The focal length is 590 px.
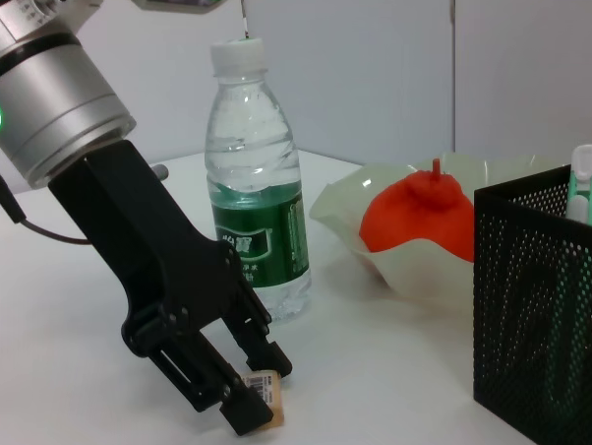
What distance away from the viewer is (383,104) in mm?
681

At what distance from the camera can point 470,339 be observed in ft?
1.17

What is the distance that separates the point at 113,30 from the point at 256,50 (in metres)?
0.52

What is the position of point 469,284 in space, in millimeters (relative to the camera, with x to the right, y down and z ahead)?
(101, 36, 347)

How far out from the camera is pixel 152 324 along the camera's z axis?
253mm

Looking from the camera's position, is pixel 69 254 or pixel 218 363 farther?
pixel 69 254

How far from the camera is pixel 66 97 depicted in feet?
0.82

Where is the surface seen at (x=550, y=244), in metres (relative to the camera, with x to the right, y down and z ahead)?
(0.098, 0.009, 0.230)

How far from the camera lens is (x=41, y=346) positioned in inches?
15.74

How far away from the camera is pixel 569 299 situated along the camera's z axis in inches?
9.06

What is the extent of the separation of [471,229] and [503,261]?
157mm

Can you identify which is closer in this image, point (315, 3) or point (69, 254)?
point (69, 254)

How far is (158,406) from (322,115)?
534 mm

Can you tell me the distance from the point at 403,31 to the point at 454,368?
1.329 ft

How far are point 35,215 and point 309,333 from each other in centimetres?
42.7

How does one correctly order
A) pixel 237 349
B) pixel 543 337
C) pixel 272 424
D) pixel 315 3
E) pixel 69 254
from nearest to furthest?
pixel 543 337
pixel 272 424
pixel 237 349
pixel 69 254
pixel 315 3

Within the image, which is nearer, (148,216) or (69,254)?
(148,216)

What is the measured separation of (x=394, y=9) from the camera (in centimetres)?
62.4

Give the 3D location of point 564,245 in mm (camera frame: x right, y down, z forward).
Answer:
(101, 9, 224)

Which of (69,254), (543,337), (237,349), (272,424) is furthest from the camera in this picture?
(69,254)

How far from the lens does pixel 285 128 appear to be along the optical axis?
14.56 inches

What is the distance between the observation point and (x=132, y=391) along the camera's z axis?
34.1 cm

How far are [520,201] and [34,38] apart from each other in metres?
0.22
